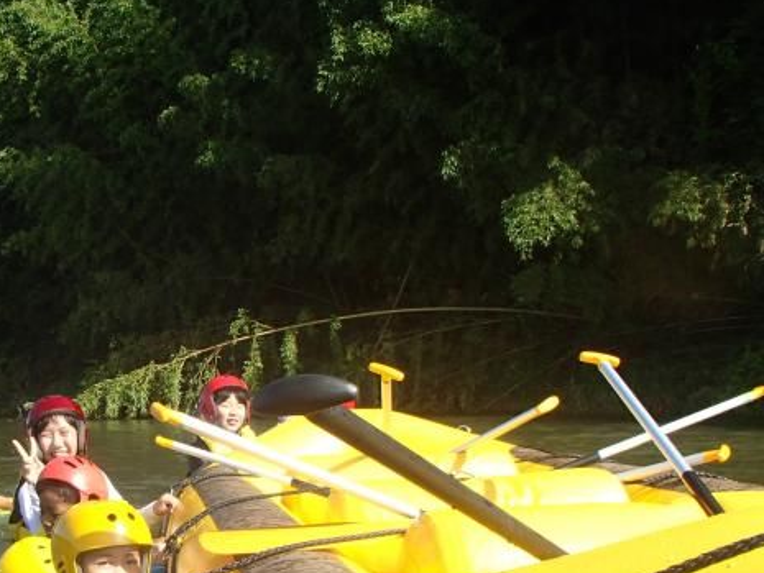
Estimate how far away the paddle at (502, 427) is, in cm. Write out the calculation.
Edge pixels: (456, 452), (559, 397)
True size ≈ 42.4 cm
Size in the image = sqrt((559 - 456)^2 + (452 - 397)^2) = 117 px
Focal length ≈ 1270 px
Distance from the camera = focal length * true size / size in the image = 1270 * 42.4 / 117 = 460.2 cm
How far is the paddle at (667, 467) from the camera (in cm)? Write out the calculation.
Edge pixels: (620, 481), (731, 451)
True size ≈ 37.3 cm
Size in the image = sqrt((731 - 620)^2 + (481 - 451)^2) = 115 px
Distance from the camera = focal length * true size / size in the image = 1270 * 37.3 / 115 = 411.9 cm
